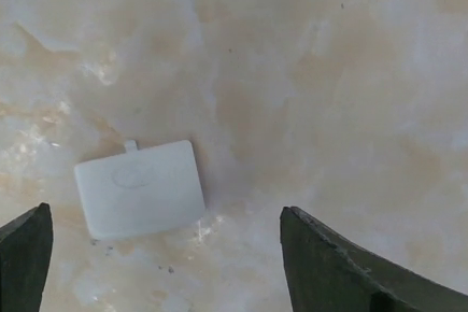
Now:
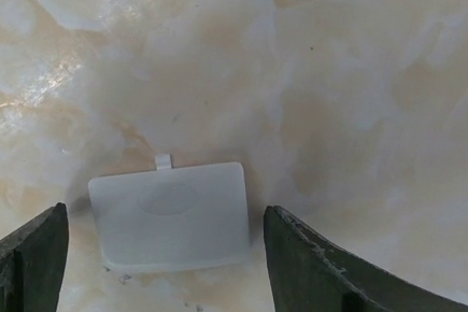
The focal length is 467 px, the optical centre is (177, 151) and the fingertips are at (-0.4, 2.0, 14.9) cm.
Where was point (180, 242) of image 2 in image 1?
[149, 210]
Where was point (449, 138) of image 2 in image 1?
[338, 108]
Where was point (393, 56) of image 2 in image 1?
[288, 51]
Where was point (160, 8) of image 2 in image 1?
[119, 30]
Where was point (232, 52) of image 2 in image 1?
[174, 57]
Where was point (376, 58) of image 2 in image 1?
[276, 53]
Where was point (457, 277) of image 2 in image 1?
[366, 218]
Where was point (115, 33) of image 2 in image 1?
[87, 51]
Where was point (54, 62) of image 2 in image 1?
[42, 77]
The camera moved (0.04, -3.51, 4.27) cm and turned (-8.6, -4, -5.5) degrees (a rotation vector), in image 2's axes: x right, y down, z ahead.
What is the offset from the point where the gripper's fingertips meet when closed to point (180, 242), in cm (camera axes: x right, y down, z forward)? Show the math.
Match in image 1: (149, 210)
Lens distortion: small
Corrected for the turn = (149, 210) rotated by (8.6, 4, 5.5) degrees = (180, 138)
Shift in y = 138 − 242 = -104 px
Pixels from centre = 138 − 151 = -13 px
Depth = (focal length × move down − pixels from centre × move ahead) ÷ shift = (467 × (-3.51) − (-13) × 4.27) ÷ (-104) = (-1639.17 − (-55.51)) ÷ (-104) = -1583.66 ÷ (-104) = 15.2 cm
Right of the camera = (x − centre x) × depth ÷ focal length = (180 − 177) × 15.2 ÷ 467 = 0.1 cm
Down from the camera = (y − centre y) × depth ÷ focal length = (242 − 151) × 15.2 ÷ 467 = 3.0 cm
From the fingertips = (right, down, depth) − fingertips = (0.1, 3.0, 15.2) − (-0.4, 2.0, 14.9) = (0.5, 1.0, 0.3) cm
Between the fingers? yes
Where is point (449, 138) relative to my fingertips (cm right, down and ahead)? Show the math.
Match in image 1: (338, 108)
Lens distortion: small
Corrected for the turn = (338, 108) rotated by (8.6, 4, 5.5) degrees = (387, 52)
Shift in y = 52 − 138 = -86 px
Pixels from centre = 52 − 151 = -99 px
Depth = (focal length × move down − pixels from centre × move ahead) ÷ shift = (467 × (-3.51) − (-99) × 4.27) ÷ (-86) = (-1639.17 − (-422.73)) ÷ (-86) = -1216.44 ÷ (-86) = 14.1 cm
Right of the camera = (x − centre x) × depth ÷ focal length = (449 − 177) × 14.1 ÷ 467 = 8.2 cm
Down from the camera = (y − centre y) × depth ÷ focal length = (138 − 151) × 14.1 ÷ 467 = -0.4 cm
From the fingertips = (right, down, depth) − fingertips = (8.2, -0.4, 14.1) − (-0.4, 2.0, 14.9) = (8.6, -2.4, -0.8) cm
Between the fingers? no
